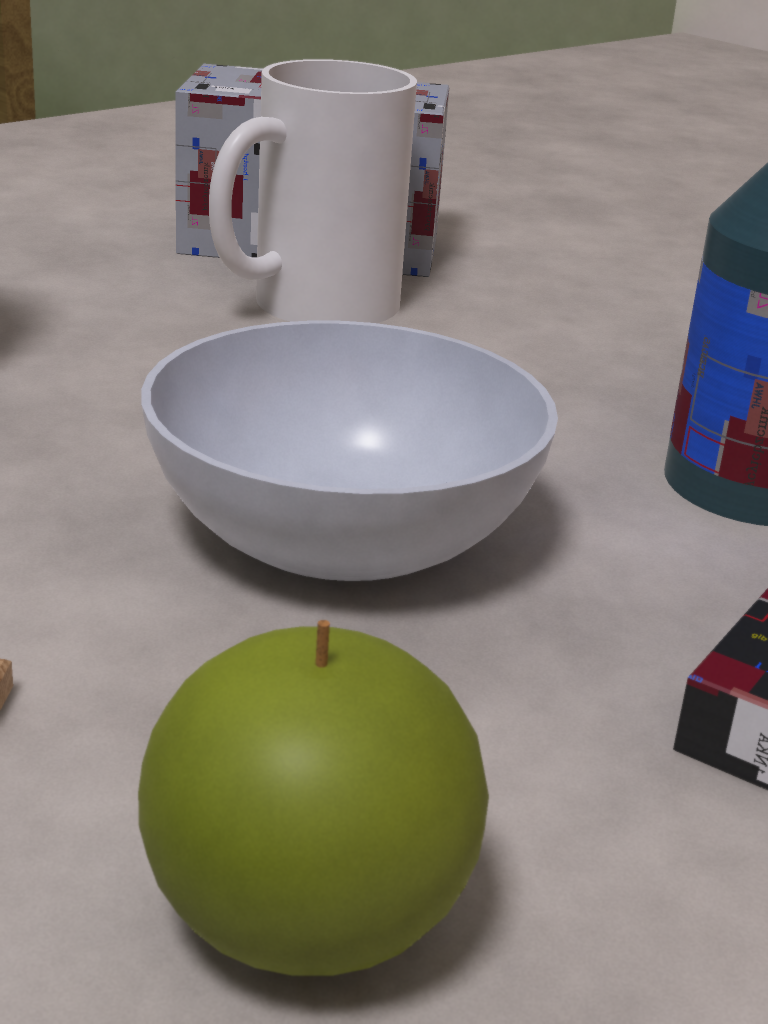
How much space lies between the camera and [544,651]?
43.6 cm

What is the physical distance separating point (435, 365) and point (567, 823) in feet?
0.67

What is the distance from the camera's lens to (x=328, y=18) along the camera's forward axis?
3.15m

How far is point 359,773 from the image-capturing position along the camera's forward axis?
0.926ft

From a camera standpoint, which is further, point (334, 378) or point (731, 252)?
point (334, 378)

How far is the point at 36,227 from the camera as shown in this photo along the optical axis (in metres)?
0.76

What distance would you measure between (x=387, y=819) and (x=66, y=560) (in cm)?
21.4

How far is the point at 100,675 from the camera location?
1.345 feet

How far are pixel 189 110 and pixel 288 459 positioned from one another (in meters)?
0.26

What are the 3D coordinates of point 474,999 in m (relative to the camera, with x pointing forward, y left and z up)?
(0.314, -0.020, -0.107)

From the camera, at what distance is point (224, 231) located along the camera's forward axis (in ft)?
2.04

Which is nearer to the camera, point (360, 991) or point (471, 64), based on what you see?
point (360, 991)

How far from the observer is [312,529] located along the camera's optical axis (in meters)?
0.42

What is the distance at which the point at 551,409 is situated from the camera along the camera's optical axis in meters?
0.47

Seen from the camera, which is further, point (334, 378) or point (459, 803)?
point (334, 378)

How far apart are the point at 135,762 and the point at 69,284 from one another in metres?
0.36

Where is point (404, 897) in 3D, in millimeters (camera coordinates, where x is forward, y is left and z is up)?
(287, -4, -77)
